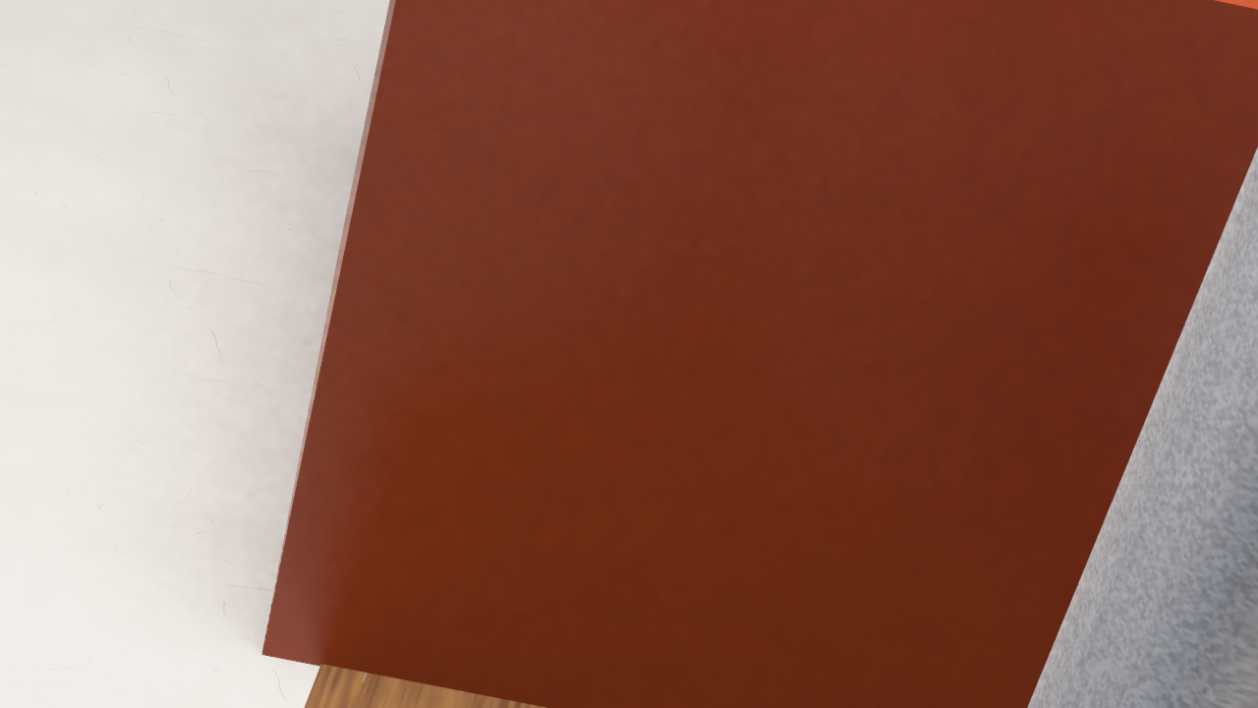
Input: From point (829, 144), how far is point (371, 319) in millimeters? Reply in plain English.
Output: They're about 119 mm apart.
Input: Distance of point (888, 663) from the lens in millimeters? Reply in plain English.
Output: Approximately 996 mm.
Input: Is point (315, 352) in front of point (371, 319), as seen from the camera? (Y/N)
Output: N
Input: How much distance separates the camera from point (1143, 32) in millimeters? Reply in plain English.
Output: 923 mm.
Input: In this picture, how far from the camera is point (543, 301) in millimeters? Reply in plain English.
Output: Depth: 954 mm.
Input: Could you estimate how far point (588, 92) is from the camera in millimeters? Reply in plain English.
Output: It's roughly 931 mm from the lens.
